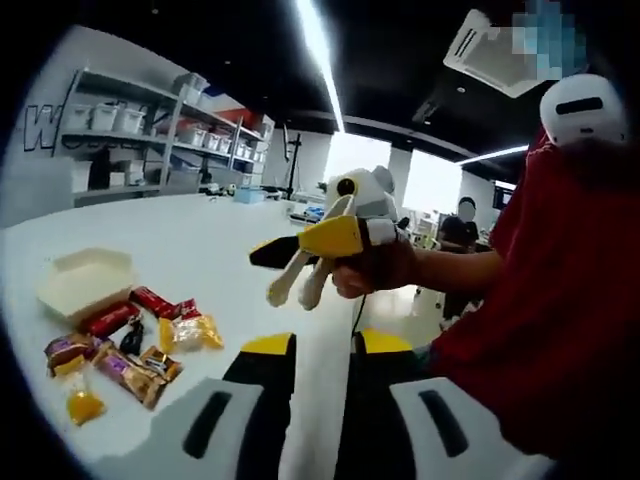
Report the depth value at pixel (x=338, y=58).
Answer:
226.3 cm.
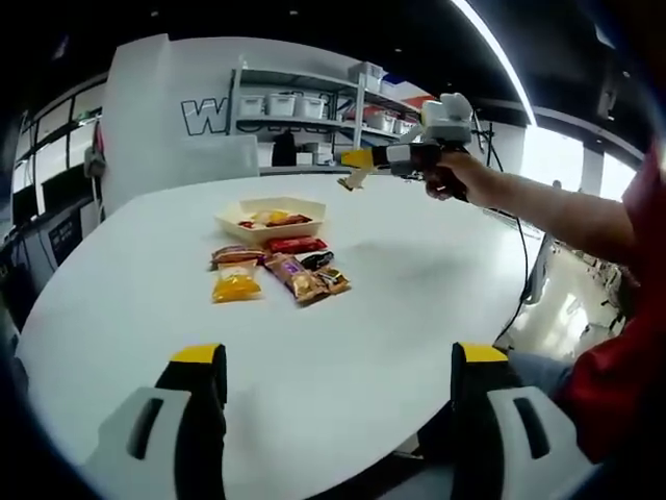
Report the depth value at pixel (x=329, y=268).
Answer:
27.2 cm.
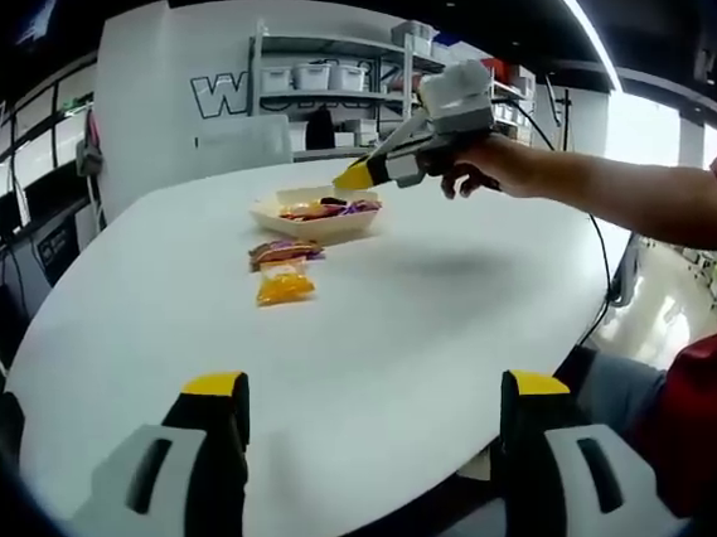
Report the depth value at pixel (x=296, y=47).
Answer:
185.3 cm.
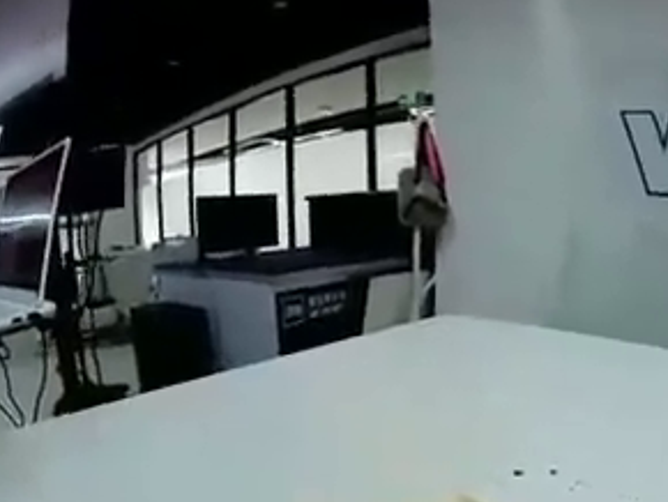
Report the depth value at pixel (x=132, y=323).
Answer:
248.1 cm.
